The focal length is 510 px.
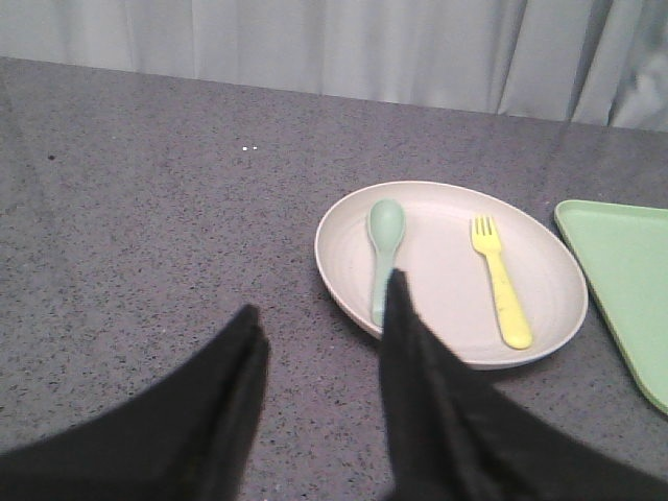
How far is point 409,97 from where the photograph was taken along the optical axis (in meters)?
0.74

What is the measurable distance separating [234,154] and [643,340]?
1.442 feet

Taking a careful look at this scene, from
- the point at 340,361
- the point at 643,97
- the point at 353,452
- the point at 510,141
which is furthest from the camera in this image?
the point at 643,97

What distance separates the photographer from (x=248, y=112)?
0.68 metres

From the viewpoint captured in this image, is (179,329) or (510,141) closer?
(179,329)

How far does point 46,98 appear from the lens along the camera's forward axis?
2.148 feet

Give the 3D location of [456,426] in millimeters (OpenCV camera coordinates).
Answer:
(19, 31, 79)

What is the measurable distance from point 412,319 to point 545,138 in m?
0.66

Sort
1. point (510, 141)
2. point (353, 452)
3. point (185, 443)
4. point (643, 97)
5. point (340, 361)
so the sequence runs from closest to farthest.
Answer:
point (185, 443) < point (353, 452) < point (340, 361) < point (510, 141) < point (643, 97)

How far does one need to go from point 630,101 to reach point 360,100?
1.263 feet

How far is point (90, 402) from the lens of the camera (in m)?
0.33

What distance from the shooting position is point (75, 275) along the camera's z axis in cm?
41.6

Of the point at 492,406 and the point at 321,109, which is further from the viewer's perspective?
the point at 321,109

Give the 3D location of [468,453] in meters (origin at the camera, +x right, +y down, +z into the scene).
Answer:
(0.019, 0.033, 0.075)

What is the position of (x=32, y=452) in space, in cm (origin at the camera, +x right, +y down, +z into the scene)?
(-3.7, 2.8, 6.4)

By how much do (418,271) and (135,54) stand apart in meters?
0.53

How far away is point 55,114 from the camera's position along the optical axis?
625 mm

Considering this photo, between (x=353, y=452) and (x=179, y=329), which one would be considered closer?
(x=353, y=452)

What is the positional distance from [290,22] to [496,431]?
2.258 ft

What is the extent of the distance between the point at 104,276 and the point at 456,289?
292 mm

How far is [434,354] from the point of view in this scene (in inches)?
3.76

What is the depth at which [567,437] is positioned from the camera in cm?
7.2

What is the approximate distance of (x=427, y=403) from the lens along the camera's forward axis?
0.293 ft
